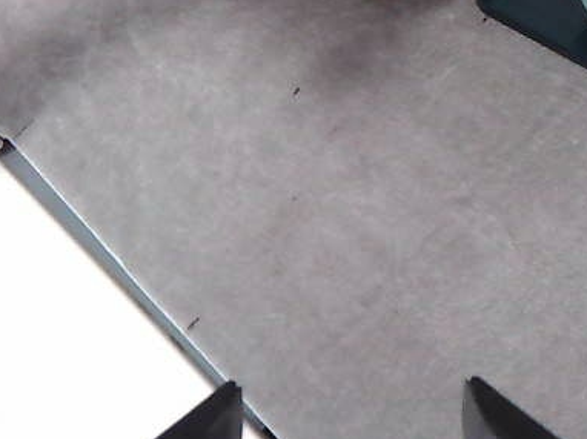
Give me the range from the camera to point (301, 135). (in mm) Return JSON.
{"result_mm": 426}
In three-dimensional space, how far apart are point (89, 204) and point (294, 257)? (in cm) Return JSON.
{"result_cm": 15.7}
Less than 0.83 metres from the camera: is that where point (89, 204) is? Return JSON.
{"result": true}
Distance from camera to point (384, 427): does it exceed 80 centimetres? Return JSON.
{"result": false}
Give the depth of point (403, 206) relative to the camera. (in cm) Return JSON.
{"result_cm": 37.7}
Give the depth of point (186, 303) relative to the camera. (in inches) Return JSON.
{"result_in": 15.9}
